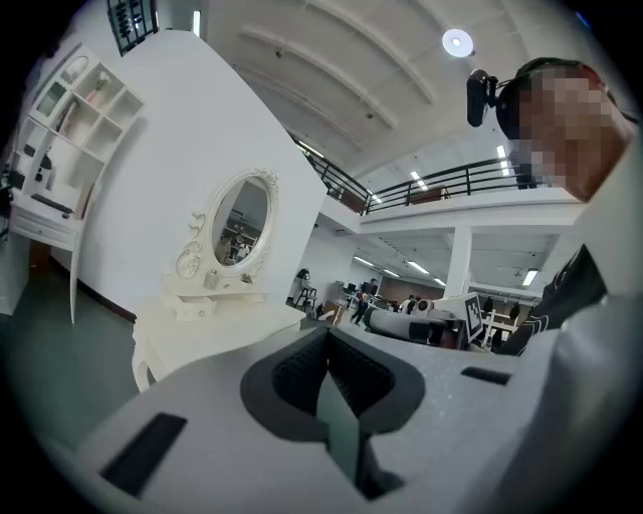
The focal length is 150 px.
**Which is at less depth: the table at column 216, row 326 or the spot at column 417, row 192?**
The table at column 216, row 326 is nearer the lens.

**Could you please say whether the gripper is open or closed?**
It looks open.

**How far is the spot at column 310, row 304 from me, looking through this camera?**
It's 3.76 m away.

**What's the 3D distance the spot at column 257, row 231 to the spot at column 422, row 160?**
approx 5.92 m

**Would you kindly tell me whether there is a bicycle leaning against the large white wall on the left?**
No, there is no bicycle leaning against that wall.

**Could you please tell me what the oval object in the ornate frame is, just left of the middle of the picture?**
It is a mirror in a decorative white frame.

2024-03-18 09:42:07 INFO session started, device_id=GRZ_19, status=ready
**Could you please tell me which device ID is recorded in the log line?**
The device ID recorded in the log line is GRZ_19.

